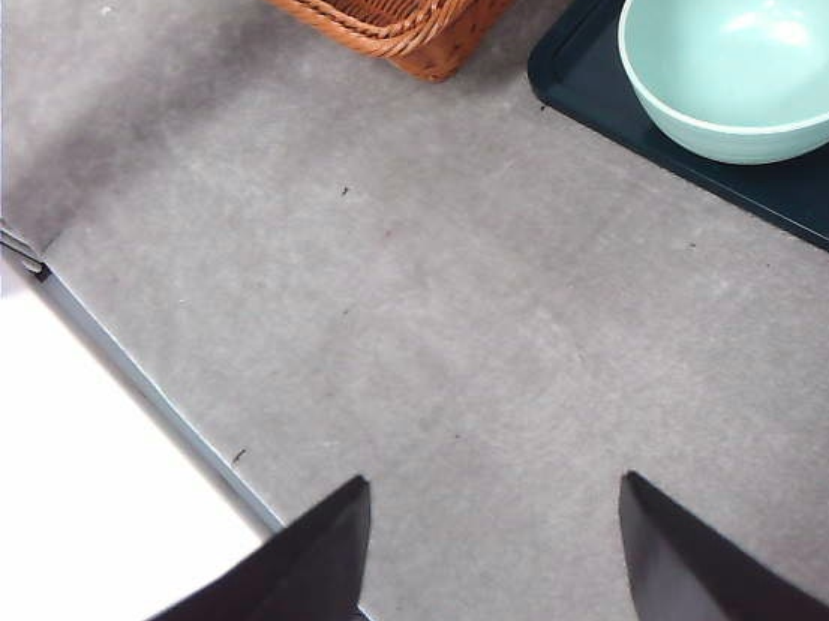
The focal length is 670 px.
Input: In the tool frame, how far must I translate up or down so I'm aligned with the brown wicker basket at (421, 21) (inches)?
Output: up by 3.7
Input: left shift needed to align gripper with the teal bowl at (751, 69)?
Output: no
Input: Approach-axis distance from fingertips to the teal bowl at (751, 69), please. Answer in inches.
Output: 10.3
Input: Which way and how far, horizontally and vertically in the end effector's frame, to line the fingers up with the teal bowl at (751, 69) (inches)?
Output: right by 5.1 / up by 2.9
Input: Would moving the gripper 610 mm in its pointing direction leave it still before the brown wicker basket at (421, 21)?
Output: no
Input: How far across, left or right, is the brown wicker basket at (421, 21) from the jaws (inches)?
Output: left by 1.4
